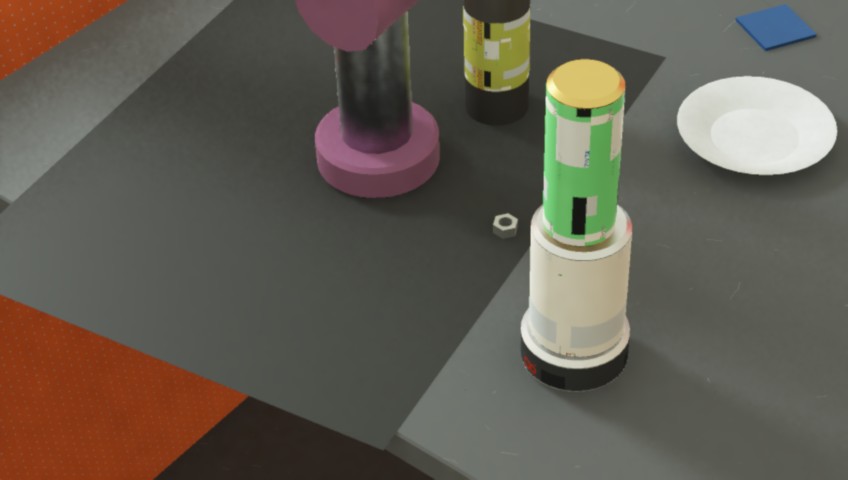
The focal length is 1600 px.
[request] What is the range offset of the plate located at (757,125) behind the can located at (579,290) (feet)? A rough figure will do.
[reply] ~1 foot.
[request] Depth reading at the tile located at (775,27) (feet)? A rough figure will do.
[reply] ~5 feet.
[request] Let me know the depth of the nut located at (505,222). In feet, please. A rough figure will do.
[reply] ~5 feet.
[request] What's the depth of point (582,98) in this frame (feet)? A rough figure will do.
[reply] ~4 feet.
